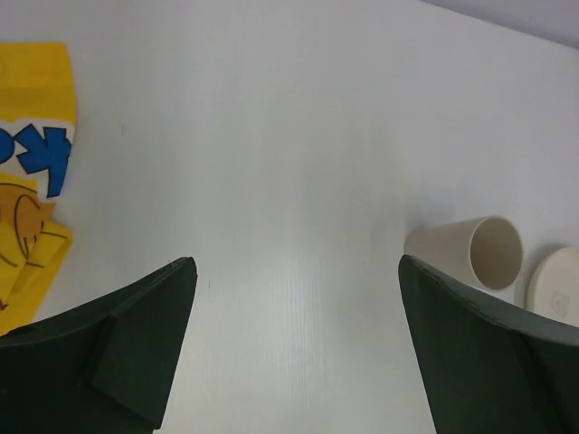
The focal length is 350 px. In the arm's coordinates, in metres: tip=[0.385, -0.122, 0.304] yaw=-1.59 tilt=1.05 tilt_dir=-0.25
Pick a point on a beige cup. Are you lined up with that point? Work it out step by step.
Beige cup: pixel (477, 250)
Spot straight below the gripper: (208, 263)
Gap right in the picture ≈ 0.331 m
Gap up in the picture ≈ 0.016 m
Picture right, in the arm's axes = (cos(yaw), sin(yaw)) = (cos(-1.59), sin(-1.59)) = (-0.019, -1.000)
Picture up, in the arm's axes = (-sin(yaw), cos(yaw)) = (1.000, -0.019)
Move = gap right * picture right + gap up * picture up = 0.331 * (-0.019, -1.000) + 0.016 * (1.000, -0.019) = (0.010, -0.331) m
New position = tip + move = (0.385, -0.122) + (0.010, -0.331) = (0.395, -0.453) m
Distance to move = sqrt(0.010^2 + (-0.331)^2) = 0.331 m
Lined up (within 0.02 m)? 0.331 >= 0.02, so no
